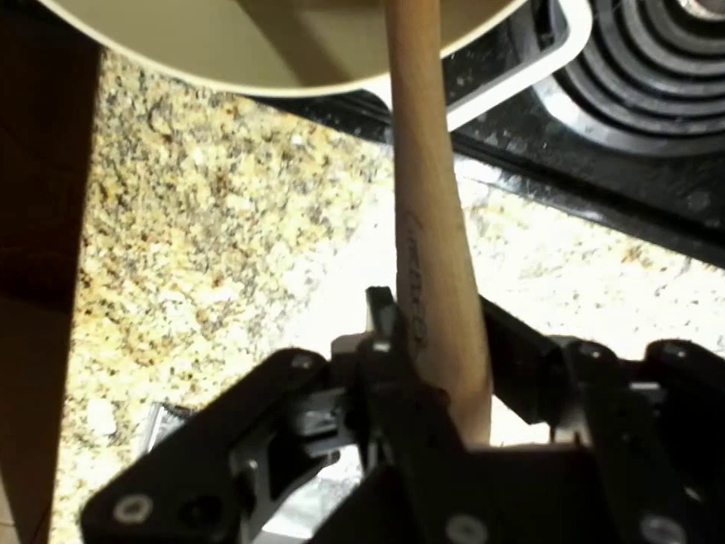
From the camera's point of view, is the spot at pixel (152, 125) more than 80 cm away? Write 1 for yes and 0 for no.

0

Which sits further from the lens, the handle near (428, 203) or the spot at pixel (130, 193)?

spot at pixel (130, 193)

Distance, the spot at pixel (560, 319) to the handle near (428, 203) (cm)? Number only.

41.7

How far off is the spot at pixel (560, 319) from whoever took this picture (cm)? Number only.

52.7

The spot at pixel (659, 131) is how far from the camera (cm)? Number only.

34.1

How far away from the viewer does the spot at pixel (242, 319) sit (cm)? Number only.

52.5

